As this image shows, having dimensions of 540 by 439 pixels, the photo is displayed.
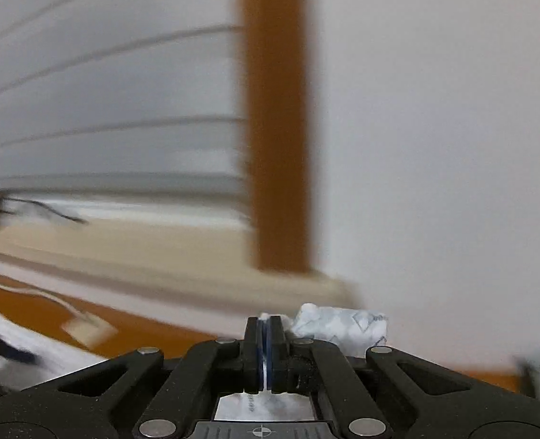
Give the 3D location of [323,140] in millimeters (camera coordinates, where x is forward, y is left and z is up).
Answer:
(342, -52, 78)

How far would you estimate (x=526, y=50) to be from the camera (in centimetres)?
25.0

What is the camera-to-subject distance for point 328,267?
0.39m

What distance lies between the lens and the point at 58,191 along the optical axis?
587mm

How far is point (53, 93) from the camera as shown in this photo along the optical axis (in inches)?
20.77

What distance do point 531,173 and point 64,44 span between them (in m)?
0.69

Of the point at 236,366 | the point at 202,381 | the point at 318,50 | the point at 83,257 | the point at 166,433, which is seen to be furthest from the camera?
the point at 83,257

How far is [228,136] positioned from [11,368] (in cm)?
43.5

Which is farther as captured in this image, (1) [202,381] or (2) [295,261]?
(2) [295,261]

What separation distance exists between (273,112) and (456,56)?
18.8cm

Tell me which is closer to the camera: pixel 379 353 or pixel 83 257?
pixel 379 353

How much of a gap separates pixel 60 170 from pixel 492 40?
0.67 metres

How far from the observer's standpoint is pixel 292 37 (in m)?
0.31

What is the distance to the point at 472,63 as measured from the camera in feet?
0.90

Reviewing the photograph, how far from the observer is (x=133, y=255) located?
0.44 m

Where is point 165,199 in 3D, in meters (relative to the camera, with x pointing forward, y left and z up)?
(0.538, 0.161, 0.032)

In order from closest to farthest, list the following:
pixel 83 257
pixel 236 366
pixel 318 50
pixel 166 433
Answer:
pixel 166 433, pixel 236 366, pixel 318 50, pixel 83 257

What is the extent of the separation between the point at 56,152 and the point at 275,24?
0.47 metres

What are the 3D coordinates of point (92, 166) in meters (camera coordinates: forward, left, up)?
(0.545, 0.295, 0.091)

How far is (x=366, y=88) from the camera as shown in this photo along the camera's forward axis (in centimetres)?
31.6

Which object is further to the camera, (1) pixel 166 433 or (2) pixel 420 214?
(2) pixel 420 214

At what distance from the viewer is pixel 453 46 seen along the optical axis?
0.28 meters

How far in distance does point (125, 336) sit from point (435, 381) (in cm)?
46.7
